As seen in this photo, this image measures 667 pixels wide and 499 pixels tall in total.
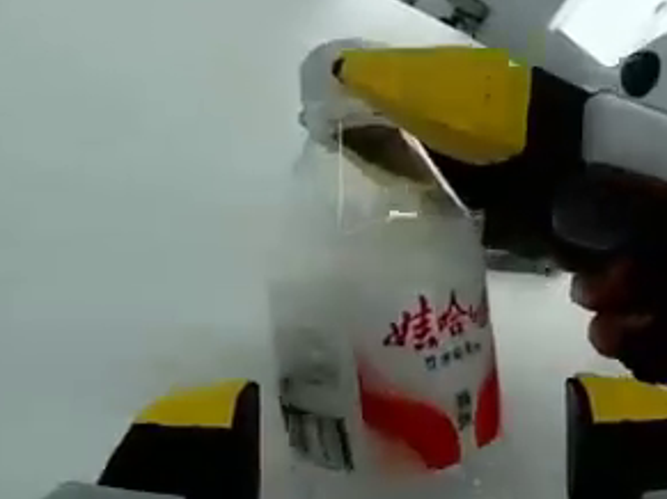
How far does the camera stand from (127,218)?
0.208 meters

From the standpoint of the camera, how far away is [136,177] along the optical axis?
228mm

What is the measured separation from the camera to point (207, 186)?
253 millimetres

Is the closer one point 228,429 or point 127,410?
point 228,429

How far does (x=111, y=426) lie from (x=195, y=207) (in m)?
0.124

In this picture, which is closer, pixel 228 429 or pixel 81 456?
pixel 228 429

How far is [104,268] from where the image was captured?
18.4 centimetres

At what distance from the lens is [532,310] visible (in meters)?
0.329

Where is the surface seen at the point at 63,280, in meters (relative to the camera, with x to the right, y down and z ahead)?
(-0.107, 0.016, 0.169)

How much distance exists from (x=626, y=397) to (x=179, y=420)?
98mm

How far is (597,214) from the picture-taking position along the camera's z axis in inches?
4.67

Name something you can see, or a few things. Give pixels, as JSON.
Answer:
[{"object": "upright water bottle", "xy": [395, 406]}]

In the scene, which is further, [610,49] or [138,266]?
[610,49]

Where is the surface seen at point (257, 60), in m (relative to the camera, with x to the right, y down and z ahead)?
(-0.070, -0.161, 0.395)

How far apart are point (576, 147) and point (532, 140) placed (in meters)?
0.013

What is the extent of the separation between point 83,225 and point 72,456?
0.334 ft

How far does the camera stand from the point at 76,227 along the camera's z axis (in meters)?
0.189

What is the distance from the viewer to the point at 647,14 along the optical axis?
208.0 cm
